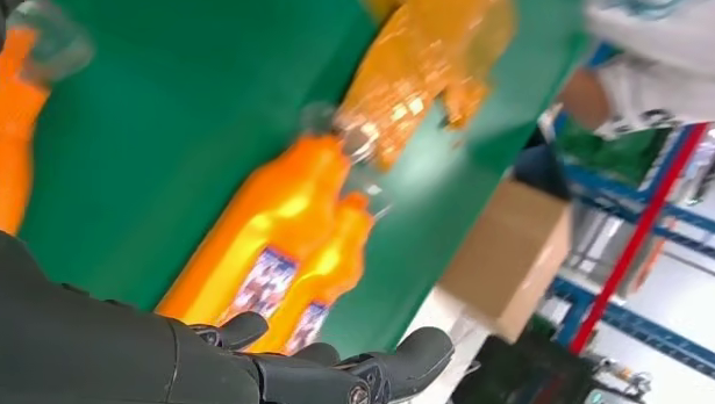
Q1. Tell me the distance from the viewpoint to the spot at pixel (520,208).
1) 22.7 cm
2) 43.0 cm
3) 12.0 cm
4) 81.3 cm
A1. 4

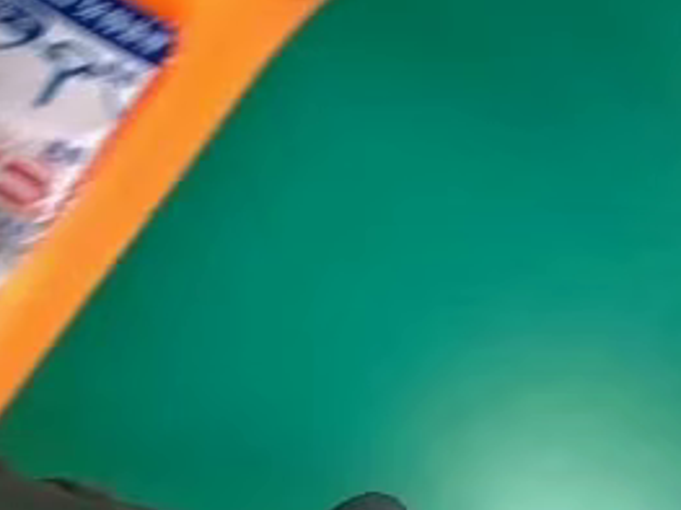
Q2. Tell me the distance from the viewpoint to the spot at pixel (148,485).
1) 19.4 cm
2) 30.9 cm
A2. 2

